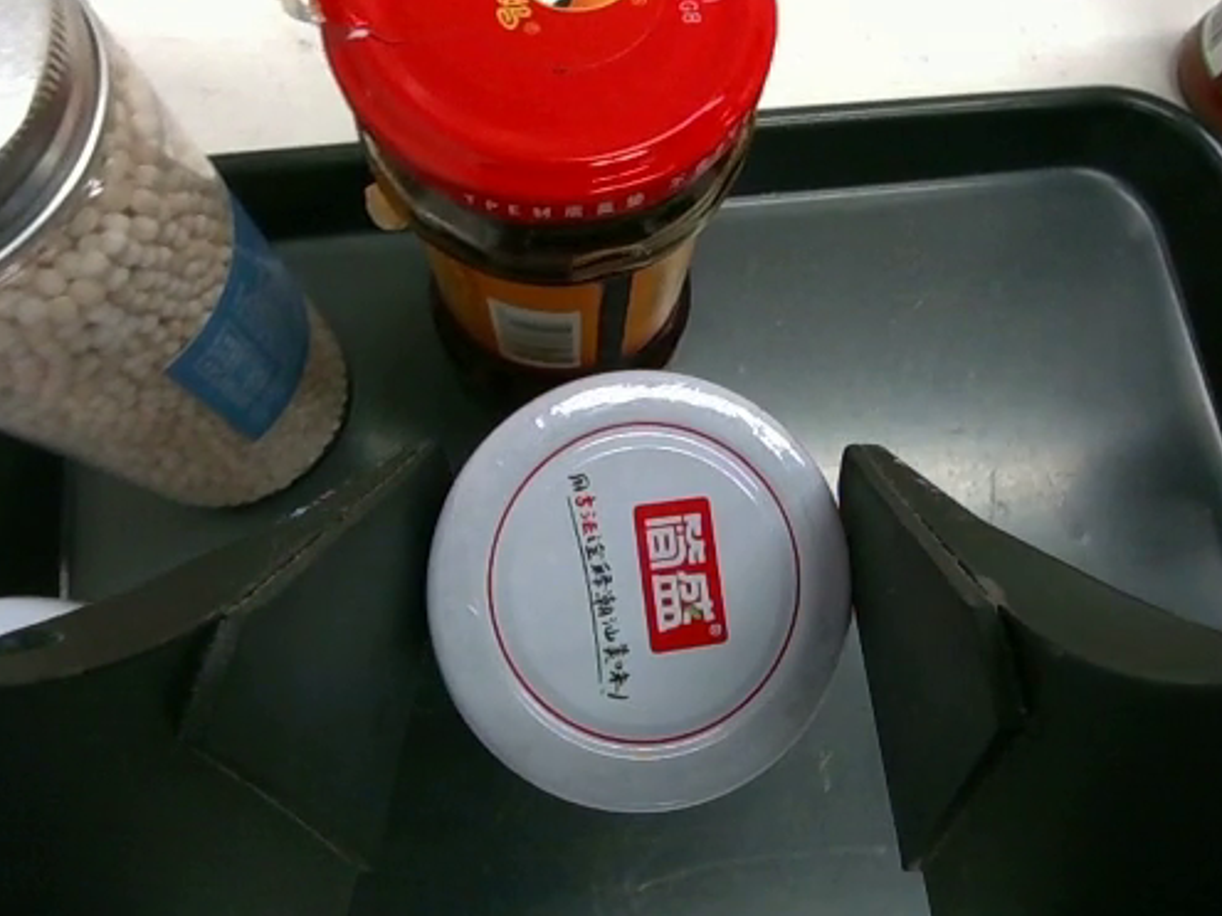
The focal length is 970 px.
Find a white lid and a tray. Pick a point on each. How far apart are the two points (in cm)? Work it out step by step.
White lid: at (638, 569), depth ≈ 12.7 cm
Tray: at (1023, 292), depth ≈ 28.2 cm
Difference in the image plane ≈ 11.8 cm
Depth difference = 28.2 − 12.7 = 15.5 cm
Straight-line distance = √(difference in the image plane² + depth difference²) = √(11.8² + 15.5²) = 19.5 cm
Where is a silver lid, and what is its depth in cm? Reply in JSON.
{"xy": [3, 58], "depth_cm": 10.9}
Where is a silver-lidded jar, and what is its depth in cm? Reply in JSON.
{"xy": [102, 309], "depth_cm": 13.5}
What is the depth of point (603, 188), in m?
0.130
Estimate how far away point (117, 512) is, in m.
0.236
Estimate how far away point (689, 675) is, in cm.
12.5
